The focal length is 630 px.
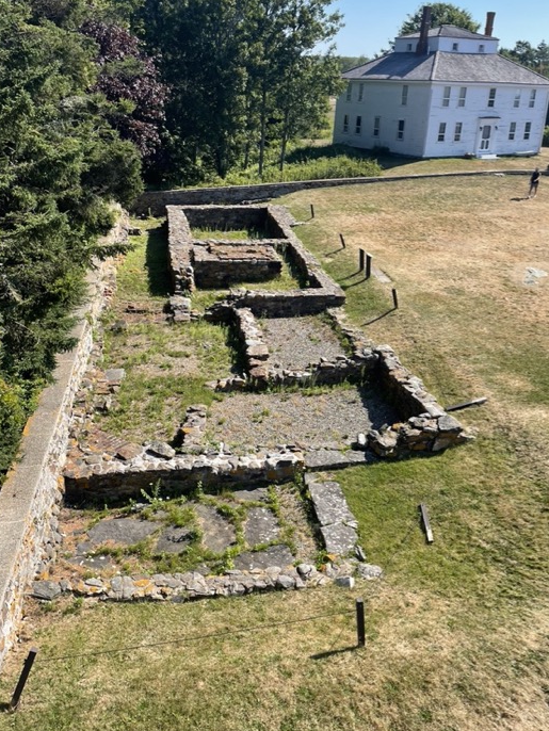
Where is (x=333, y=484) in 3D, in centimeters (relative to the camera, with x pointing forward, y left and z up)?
(1000, -94, -191)

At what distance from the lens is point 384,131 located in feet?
143

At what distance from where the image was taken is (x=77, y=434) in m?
11.1

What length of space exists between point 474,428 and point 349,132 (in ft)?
131

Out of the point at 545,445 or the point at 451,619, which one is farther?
the point at 545,445

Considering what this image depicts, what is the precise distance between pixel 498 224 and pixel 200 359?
16669 millimetres

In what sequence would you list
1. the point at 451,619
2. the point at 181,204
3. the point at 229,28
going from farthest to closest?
the point at 229,28 → the point at 181,204 → the point at 451,619

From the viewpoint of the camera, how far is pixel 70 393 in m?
11.5

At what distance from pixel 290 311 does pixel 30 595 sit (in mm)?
11216

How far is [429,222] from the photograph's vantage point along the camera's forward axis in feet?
85.7

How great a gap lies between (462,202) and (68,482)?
2475 cm

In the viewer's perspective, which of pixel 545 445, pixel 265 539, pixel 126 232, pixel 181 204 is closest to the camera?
pixel 265 539

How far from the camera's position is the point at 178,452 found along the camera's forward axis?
35.1 ft

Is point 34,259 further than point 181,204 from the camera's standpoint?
No

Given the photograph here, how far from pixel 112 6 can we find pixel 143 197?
1010 cm

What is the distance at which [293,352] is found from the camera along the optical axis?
49.9ft

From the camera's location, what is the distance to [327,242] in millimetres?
23406

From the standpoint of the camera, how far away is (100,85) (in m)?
27.3

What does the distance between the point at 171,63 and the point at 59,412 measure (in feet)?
97.0

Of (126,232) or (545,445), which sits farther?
(126,232)

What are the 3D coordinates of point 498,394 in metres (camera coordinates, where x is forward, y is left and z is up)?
(12.51, -4.50, -0.59)

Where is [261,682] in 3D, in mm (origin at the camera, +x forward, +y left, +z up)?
(6373, 133, -3275)

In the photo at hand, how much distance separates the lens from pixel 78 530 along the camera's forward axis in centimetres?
925
